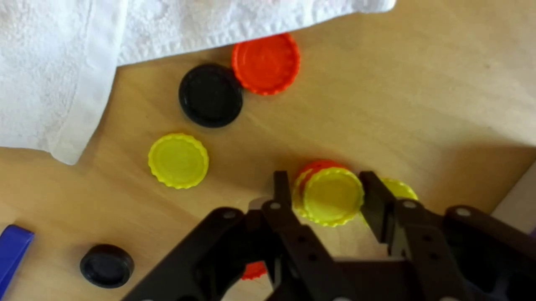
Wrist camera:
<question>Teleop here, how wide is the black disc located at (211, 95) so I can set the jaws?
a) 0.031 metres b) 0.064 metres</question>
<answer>a</answer>
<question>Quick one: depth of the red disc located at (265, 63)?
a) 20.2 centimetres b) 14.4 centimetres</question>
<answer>b</answer>
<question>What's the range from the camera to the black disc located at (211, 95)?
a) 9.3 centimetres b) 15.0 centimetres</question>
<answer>b</answer>
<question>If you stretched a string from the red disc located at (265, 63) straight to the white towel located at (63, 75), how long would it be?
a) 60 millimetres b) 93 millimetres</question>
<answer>b</answer>
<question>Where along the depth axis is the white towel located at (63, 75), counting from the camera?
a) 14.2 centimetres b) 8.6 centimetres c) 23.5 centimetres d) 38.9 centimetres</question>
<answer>a</answer>
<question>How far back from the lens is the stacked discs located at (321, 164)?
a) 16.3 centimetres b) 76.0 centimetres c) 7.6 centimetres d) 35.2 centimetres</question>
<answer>a</answer>
